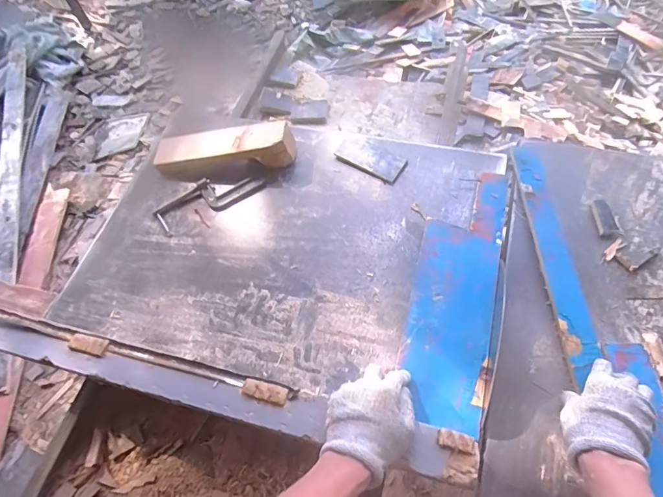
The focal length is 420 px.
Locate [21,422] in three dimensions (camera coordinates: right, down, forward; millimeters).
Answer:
(-934, 528, 1340)

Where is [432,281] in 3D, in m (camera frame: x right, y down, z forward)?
(0.161, 0.052, 0.653)

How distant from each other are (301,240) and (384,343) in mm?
235

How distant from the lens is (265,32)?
2335 mm

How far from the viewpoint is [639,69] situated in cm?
177.9

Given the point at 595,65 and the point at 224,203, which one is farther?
the point at 595,65

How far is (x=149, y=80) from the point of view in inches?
90.24

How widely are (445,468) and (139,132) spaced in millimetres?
2048

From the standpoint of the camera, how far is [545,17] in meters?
2.050

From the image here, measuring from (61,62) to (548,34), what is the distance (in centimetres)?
237.5

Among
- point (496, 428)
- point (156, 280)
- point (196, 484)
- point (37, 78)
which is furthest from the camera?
point (37, 78)

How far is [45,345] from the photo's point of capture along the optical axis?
2.137 ft

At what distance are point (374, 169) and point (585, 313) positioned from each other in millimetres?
424

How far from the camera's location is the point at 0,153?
1.799 metres

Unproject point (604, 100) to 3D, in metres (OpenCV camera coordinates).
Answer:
(1.061, -0.574, 1.573)

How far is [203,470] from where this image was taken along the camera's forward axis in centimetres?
65.5

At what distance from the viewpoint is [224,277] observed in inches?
28.86

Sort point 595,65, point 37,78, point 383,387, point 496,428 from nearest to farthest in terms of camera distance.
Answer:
point 383,387 → point 496,428 → point 595,65 → point 37,78

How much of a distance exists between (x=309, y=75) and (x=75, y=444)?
902 millimetres

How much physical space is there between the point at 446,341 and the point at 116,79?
7.645 feet

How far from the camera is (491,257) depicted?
0.664 meters

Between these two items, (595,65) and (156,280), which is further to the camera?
(595,65)

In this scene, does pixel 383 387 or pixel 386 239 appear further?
pixel 386 239
